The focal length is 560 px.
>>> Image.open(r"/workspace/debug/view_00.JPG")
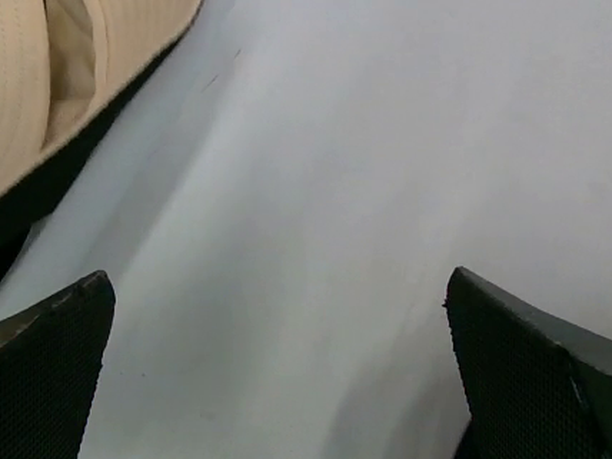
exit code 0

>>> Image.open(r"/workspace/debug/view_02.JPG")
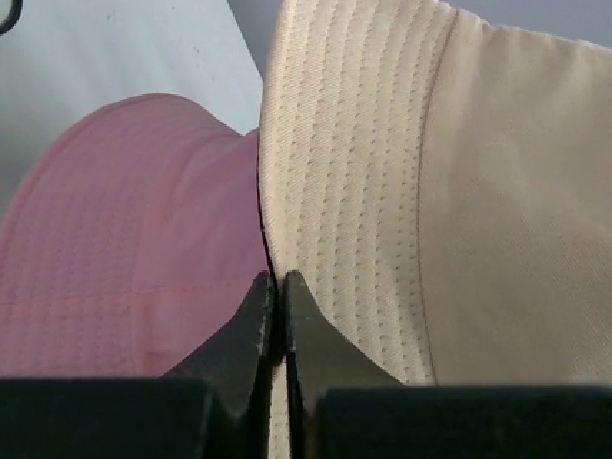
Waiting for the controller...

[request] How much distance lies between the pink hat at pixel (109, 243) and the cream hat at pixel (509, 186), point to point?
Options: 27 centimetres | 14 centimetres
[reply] 14 centimetres
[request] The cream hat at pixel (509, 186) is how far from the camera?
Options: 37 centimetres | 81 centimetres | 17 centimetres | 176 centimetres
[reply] 17 centimetres
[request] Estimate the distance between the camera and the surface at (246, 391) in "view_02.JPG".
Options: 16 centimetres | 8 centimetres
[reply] 8 centimetres
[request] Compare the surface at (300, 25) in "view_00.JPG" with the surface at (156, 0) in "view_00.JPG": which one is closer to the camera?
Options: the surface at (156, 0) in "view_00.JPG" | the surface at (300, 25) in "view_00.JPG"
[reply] the surface at (156, 0) in "view_00.JPG"
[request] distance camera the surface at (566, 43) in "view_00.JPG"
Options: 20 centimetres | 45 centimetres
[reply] 45 centimetres
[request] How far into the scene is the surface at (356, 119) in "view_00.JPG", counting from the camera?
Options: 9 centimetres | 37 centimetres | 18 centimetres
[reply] 37 centimetres
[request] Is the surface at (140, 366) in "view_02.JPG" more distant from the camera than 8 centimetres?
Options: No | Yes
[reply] Yes
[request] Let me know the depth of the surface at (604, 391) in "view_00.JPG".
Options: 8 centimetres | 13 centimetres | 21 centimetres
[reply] 8 centimetres
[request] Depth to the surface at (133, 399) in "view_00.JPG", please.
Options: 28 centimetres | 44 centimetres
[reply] 28 centimetres
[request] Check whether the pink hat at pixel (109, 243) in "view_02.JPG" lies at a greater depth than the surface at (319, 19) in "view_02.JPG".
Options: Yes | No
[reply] Yes
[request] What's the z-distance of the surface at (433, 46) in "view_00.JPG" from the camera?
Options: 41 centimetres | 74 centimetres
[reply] 41 centimetres
